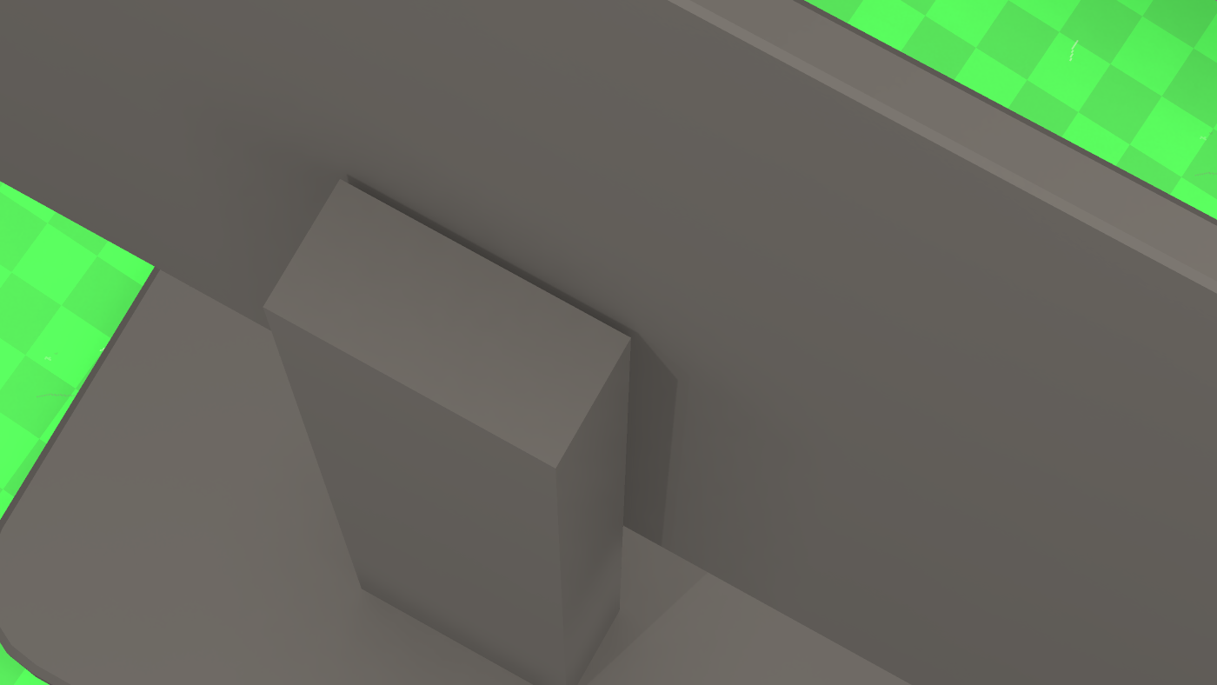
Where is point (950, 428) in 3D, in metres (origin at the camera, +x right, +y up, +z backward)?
(0.051, -0.013, -0.565)

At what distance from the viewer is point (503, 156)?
557 millimetres

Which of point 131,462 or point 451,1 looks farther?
point 131,462

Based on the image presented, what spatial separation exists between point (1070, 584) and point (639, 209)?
118 millimetres

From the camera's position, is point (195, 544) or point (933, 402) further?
point (195, 544)

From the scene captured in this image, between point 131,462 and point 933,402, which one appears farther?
point 131,462

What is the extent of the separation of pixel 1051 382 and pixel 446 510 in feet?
0.710

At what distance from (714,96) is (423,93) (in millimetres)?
84

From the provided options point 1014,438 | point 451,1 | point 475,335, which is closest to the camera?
point 451,1

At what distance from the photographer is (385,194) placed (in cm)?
62.0

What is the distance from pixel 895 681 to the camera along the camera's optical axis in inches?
34.36

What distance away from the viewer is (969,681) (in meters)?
0.738

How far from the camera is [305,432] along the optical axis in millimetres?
886

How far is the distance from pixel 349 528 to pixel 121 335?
11.9 cm

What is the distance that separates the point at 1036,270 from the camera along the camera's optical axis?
46.9 cm

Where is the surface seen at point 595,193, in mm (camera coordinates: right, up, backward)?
(-2, 22, -548)

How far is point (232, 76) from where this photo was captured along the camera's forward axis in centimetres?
60.1

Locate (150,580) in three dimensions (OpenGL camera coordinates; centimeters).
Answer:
(-10.7, -5.6, -87.8)

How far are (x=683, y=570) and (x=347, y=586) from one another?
79 millimetres

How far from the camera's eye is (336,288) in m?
0.616

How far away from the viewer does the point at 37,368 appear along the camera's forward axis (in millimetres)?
900

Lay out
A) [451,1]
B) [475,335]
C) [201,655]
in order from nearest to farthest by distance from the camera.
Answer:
[451,1] < [475,335] < [201,655]

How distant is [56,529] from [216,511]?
0.038 m
